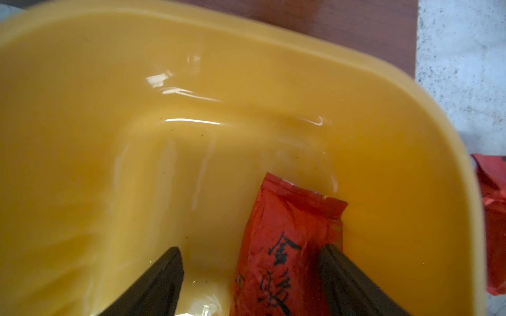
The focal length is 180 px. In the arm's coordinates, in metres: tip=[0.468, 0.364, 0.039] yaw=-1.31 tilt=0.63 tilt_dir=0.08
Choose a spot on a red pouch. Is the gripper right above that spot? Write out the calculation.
Red pouch: pixel (294, 223)
Going straight down, the gripper lands at: (251, 255)
Gap right in the picture ≈ 0.022 m
Gap up in the picture ≈ 0.017 m
Picture right, in the arm's axes = (cos(yaw), sin(yaw)) = (cos(-1.31), sin(-1.31)) = (0.258, -0.966)
Picture up, in the arm's axes = (-sin(yaw), cos(yaw)) = (0.966, 0.258)
Move = gap right × picture right + gap up × picture up = 0.022 × (0.258, -0.966) + 0.017 × (0.966, 0.258) = (0.022, -0.017) m
Target = tip + move = (0.468, 0.364) + (0.022, -0.017) = (0.490, 0.347) m
Distance to move = √(0.022² + (-0.017)²) = 0.028 m
Lined up (within 0.02 m)? 0.028 ≥ 0.02, so no
